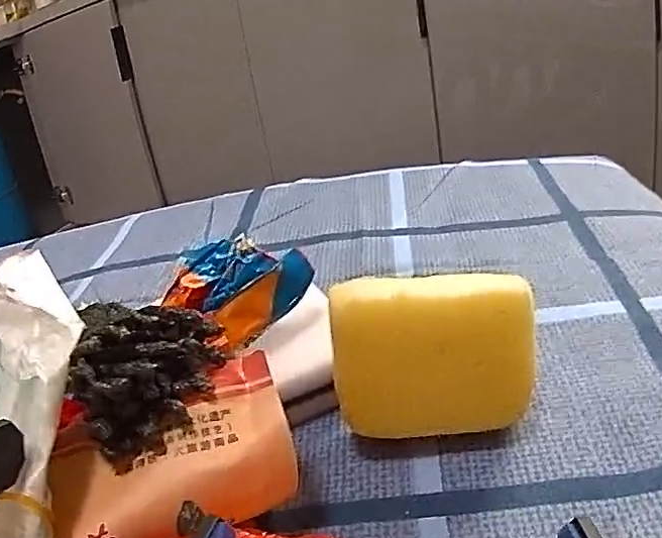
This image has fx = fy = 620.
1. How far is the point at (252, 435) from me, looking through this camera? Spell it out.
Seventeen centimetres.
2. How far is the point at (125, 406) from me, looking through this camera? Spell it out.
Seventeen centimetres.
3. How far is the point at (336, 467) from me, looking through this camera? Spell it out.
Twenty-two centimetres.
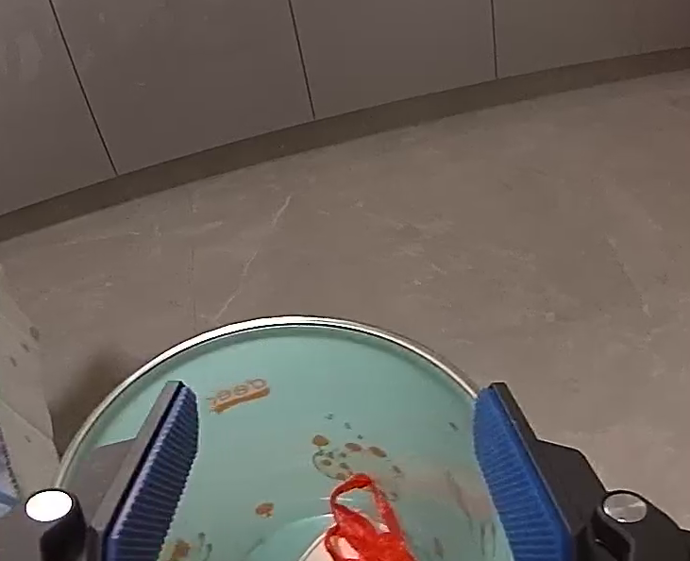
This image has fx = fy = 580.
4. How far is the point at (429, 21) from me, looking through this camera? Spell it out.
One hundred six centimetres.
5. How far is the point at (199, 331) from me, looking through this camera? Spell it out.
Eighty-nine centimetres.
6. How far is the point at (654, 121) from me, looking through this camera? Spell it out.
One hundred eleven centimetres.
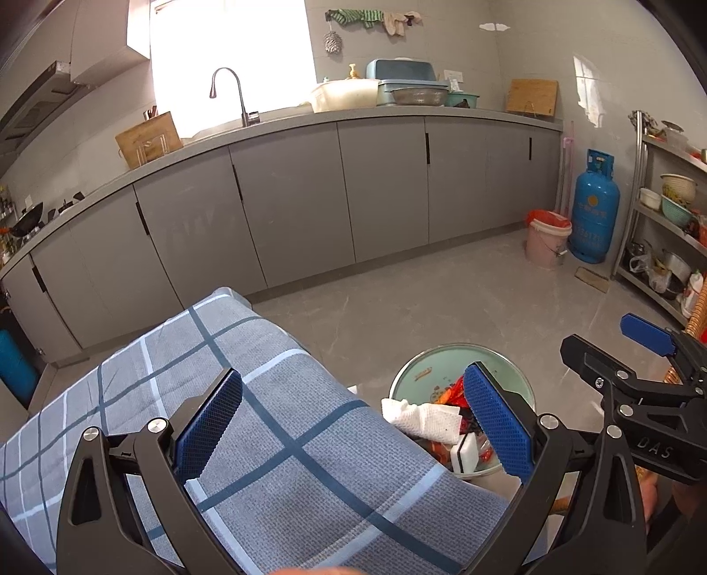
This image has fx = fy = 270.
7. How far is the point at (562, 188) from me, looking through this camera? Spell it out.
One hundred forty centimetres.
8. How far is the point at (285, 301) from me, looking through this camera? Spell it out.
One hundred twenty-four centimetres.
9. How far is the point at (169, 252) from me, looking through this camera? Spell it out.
Ninety-five centimetres.
